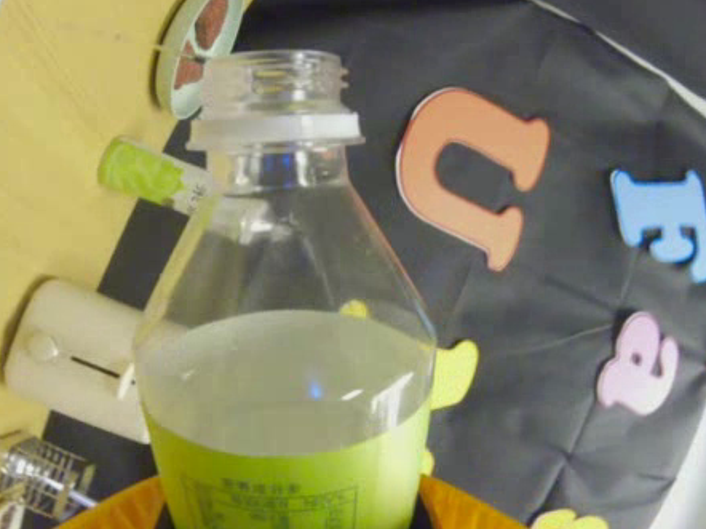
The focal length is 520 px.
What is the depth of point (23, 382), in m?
0.471
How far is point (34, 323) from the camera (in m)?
0.465
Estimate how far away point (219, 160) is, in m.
0.100
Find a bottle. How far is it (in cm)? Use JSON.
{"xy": [285, 346], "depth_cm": 9.0}
